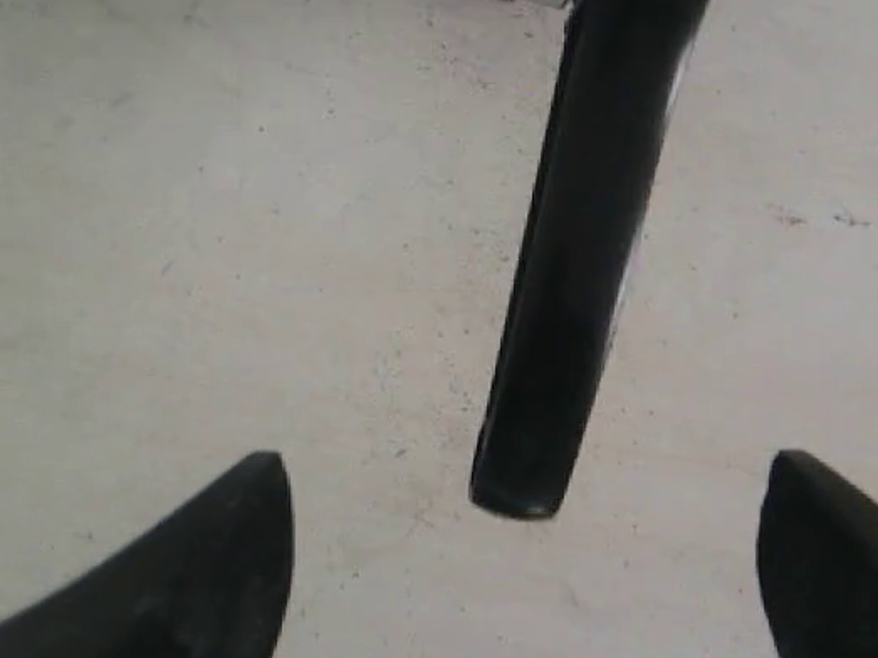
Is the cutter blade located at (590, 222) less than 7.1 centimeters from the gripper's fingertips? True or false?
True
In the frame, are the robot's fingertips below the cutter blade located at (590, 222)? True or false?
True
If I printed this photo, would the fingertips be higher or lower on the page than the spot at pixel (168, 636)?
Higher
